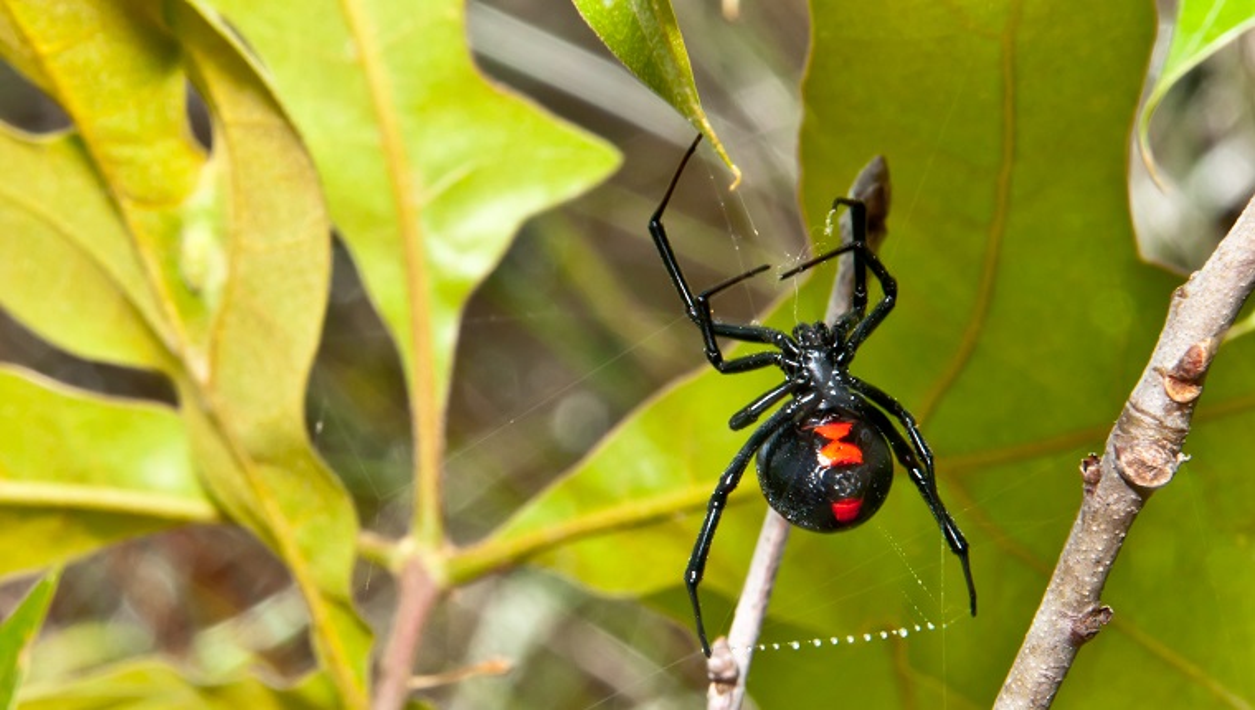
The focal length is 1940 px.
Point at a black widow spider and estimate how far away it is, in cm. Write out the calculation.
Position in the image: (818, 411)
Edges: (699, 134), (971, 610)
Apparent span = √((971 − 699)² + (610 − 134)²) = 548 px
True span ≈ 3.7 cm
Depth = focal length × true span / apparent span = 1940 × 3.7 / 548 = 13.1 cm
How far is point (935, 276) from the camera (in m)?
0.125
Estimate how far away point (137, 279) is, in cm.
13.3
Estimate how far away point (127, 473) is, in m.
0.143
